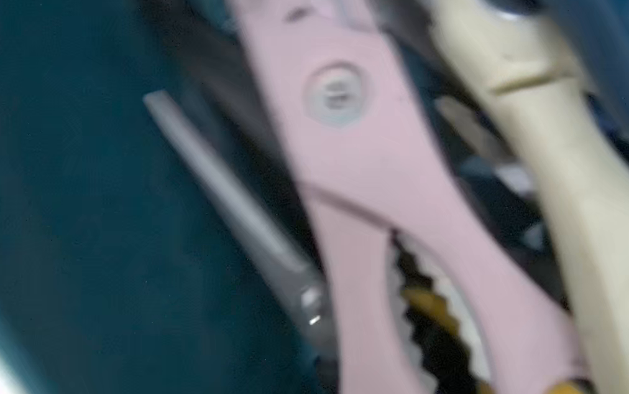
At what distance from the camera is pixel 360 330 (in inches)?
3.08

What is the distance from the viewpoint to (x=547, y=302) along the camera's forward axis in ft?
0.244

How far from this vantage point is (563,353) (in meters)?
0.074

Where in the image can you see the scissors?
(343,147)

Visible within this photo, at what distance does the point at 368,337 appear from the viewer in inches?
3.07

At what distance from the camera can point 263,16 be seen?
0.079 m

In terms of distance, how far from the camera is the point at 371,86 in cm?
7.7

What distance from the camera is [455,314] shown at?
78 mm

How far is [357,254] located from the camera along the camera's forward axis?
0.080m
